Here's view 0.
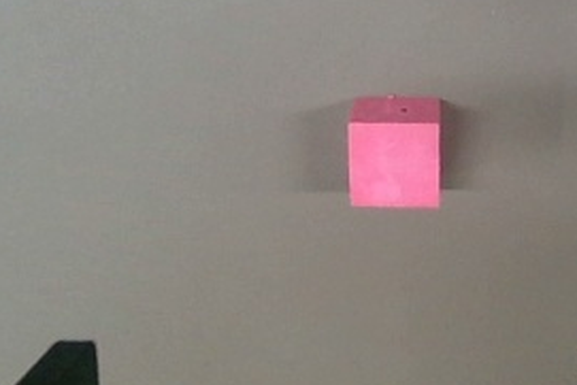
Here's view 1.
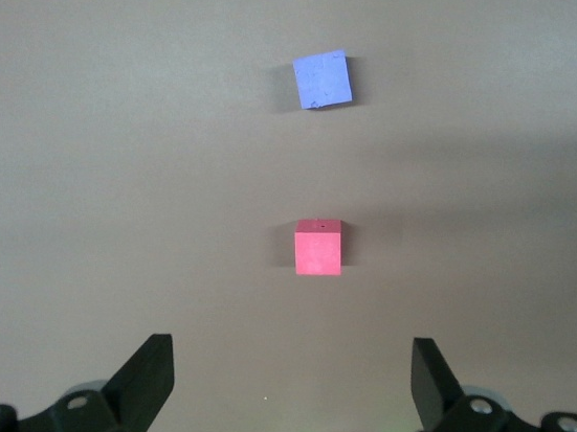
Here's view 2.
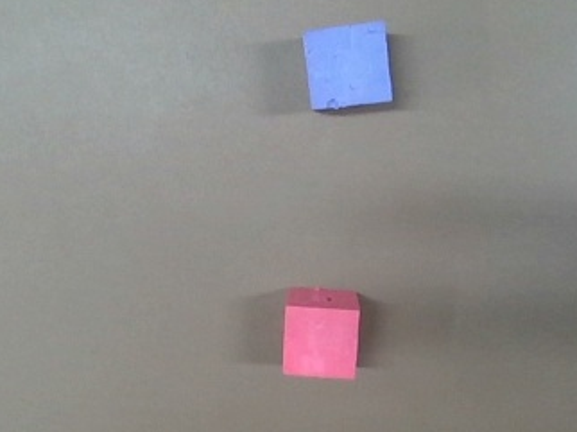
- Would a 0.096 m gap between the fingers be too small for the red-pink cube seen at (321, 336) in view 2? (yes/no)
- No.
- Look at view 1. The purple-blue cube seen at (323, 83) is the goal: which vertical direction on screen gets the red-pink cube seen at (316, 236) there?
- Up.
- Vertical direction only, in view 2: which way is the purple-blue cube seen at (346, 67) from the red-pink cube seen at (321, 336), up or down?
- Up.
